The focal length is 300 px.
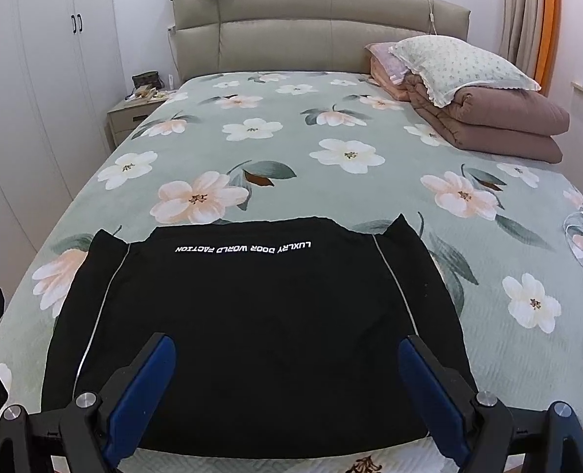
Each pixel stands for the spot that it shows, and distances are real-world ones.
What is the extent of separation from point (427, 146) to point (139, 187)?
3.039ft

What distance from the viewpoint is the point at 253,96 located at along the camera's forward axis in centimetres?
130.8

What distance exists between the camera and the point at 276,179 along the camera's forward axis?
0.764 metres

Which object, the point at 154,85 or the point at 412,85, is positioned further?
the point at 154,85

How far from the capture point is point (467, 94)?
2.817 feet

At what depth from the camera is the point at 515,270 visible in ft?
1.789

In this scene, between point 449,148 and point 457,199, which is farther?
point 449,148

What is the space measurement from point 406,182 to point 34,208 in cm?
164.6

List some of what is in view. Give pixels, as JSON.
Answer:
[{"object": "black garment", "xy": [256, 325]}]

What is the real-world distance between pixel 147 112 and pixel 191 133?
3.455ft

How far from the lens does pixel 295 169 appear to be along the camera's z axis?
2.629ft

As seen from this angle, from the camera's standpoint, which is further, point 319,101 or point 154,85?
point 154,85

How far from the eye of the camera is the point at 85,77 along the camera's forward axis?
142.3cm

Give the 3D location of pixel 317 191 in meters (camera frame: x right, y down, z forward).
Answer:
(0.062, -0.108, 0.726)

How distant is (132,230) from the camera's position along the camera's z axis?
623 mm

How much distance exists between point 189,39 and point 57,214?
1339 millimetres

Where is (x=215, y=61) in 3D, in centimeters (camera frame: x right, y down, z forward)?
(-48.0, -113.4, 168.1)

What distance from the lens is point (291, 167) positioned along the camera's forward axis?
810 millimetres
